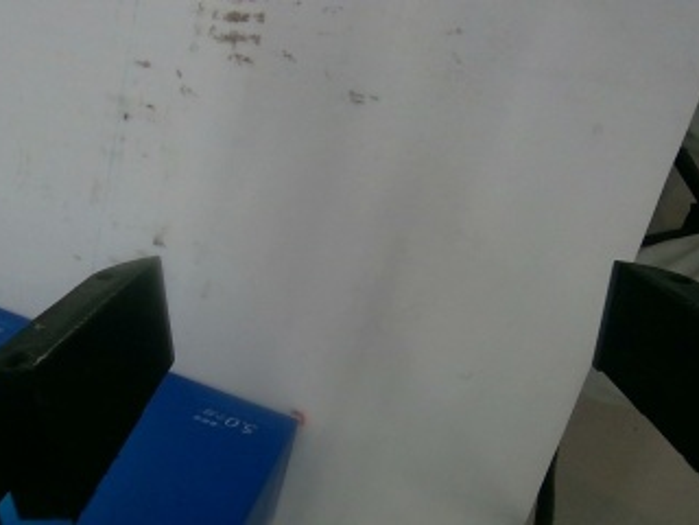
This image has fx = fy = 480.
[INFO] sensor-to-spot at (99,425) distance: 2.9 inches
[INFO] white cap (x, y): white cap not visible
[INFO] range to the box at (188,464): 8.7 inches
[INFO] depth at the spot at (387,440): 11.1 inches
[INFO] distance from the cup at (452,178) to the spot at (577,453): not in view
